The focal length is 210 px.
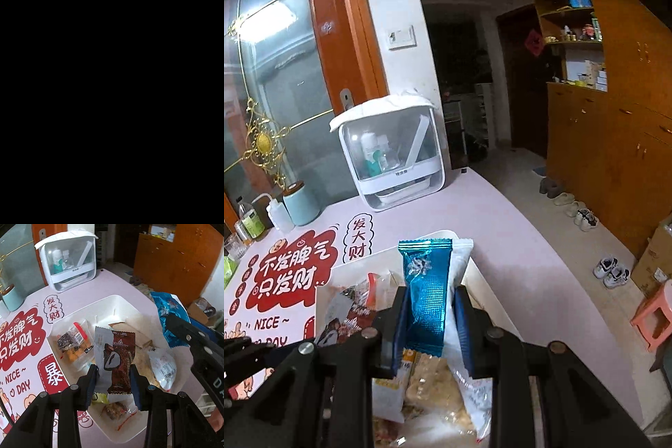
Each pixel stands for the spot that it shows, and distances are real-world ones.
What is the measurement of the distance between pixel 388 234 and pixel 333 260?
151mm

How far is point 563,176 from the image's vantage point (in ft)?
5.738

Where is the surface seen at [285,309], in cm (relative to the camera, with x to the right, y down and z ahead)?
(-35.6, 18.5, 33.3)

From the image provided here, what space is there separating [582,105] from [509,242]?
1.599 meters

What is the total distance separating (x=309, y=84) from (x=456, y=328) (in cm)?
77.6

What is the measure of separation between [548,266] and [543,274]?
23mm

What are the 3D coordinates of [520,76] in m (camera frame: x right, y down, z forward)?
(1.019, -2.005, 2.222)

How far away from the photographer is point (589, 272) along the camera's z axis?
3.688 feet

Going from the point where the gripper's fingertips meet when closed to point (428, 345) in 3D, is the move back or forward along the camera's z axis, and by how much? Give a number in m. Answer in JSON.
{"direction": "back", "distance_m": 0.023}

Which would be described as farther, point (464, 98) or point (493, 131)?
point (493, 131)

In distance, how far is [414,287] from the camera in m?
0.118

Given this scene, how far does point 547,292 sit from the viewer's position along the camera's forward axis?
31.7cm

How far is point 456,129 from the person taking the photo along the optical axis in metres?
2.414

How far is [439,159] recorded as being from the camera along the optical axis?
56.5 centimetres

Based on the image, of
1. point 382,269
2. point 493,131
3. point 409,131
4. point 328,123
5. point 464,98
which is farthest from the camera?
point 493,131

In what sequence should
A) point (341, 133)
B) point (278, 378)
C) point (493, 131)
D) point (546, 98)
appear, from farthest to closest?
point (493, 131) → point (546, 98) → point (341, 133) → point (278, 378)

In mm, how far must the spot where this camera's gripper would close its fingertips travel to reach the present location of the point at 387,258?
222

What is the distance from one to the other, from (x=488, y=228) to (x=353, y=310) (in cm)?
32.7

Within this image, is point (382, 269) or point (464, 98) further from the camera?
point (464, 98)

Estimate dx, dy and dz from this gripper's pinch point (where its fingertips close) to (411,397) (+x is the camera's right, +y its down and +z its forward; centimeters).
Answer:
(-2.6, 14.3, 4.3)

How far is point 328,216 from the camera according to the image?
2.003ft

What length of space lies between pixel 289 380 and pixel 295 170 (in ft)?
2.605

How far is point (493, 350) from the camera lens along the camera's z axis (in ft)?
0.231

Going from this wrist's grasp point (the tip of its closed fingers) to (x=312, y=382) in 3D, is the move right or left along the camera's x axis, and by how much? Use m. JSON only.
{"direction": "left", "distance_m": 0.036}

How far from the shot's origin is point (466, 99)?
2483 mm

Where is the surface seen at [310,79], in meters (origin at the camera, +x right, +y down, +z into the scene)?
(-0.430, -0.487, 0.456)
